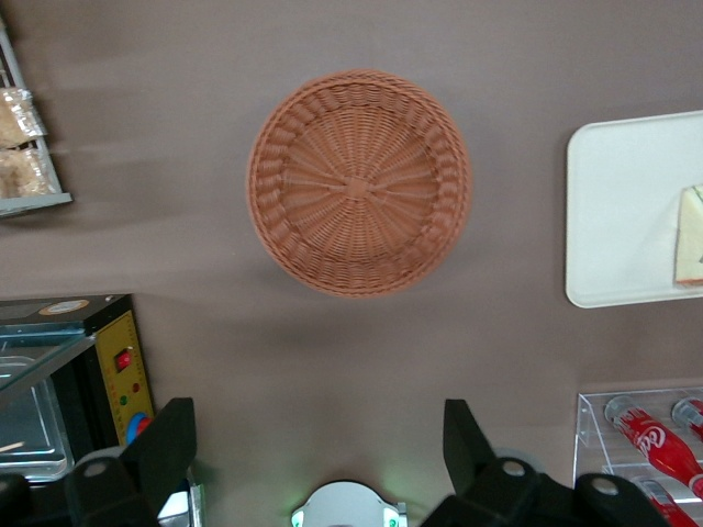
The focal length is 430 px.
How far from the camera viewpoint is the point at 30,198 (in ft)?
1.844

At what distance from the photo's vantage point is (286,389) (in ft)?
2.287

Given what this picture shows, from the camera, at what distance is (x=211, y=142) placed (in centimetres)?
60.0

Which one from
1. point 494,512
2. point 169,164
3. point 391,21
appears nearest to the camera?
point 494,512

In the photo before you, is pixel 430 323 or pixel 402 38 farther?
pixel 430 323

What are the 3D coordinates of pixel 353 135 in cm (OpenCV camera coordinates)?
(-0.2, -18.2, 57.8)

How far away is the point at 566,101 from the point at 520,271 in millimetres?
243

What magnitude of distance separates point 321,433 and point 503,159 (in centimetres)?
52.0

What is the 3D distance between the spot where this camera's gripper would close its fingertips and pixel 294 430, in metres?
0.602

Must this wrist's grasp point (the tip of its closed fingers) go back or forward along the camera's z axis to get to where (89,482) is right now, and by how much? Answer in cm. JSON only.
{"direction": "back", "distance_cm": 6.4}

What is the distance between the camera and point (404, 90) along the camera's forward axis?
522mm

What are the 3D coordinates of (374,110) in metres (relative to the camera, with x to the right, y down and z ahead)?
(0.026, -0.213, 0.568)

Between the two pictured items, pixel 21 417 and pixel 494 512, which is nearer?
pixel 494 512

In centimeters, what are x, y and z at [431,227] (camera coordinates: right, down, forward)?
(10.7, -5.8, 59.6)

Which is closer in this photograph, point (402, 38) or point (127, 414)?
point (402, 38)

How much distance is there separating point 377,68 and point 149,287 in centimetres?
46.6

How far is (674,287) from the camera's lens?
636mm

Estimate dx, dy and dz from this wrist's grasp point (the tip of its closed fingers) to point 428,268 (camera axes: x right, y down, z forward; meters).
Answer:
(0.113, -0.054, 0.416)

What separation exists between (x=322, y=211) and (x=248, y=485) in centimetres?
50.6

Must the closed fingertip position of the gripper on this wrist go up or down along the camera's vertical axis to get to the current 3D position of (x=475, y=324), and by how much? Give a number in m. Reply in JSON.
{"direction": "down", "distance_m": 0.033}

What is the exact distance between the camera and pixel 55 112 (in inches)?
23.39

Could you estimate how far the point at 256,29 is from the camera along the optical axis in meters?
0.561

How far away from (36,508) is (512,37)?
0.646 meters

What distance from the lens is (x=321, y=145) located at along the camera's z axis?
58.4 centimetres

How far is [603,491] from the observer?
9.3 centimetres

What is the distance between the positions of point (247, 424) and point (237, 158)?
1.423ft

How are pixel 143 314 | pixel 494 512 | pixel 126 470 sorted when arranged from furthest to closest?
pixel 143 314
pixel 126 470
pixel 494 512
